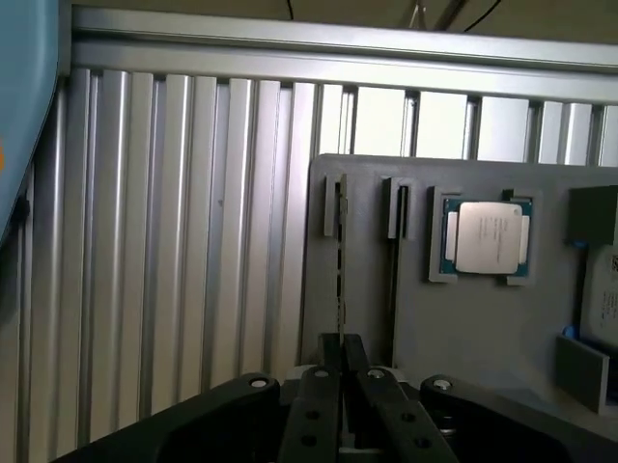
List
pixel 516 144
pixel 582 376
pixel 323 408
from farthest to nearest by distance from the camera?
pixel 516 144, pixel 582 376, pixel 323 408

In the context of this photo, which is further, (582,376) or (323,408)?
(582,376)

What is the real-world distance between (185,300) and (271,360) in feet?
0.223

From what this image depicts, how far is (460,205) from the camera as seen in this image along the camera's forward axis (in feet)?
0.726

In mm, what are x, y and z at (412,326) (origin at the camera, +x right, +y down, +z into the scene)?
(66, 57, 238)

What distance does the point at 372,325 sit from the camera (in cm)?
23.9

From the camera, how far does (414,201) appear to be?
0.213m

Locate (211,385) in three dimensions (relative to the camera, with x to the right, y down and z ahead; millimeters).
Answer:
(-63, 98, 247)

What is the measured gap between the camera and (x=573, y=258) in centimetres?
23.6

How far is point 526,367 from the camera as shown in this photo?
0.240 metres

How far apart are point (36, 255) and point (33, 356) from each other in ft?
0.219

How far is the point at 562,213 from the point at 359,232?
12.7cm

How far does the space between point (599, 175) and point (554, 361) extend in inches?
4.75

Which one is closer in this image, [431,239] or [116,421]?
[431,239]

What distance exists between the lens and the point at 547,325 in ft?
0.783

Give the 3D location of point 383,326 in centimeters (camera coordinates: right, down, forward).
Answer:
(4.7, 5.7, 23.9)

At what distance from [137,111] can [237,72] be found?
0.223 feet

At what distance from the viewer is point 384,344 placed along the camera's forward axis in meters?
0.239

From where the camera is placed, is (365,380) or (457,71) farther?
(457,71)

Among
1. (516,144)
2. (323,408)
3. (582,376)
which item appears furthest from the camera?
(516,144)

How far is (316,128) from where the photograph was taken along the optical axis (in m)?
0.242

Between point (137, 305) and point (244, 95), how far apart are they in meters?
0.152

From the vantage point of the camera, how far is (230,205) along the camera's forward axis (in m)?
0.243
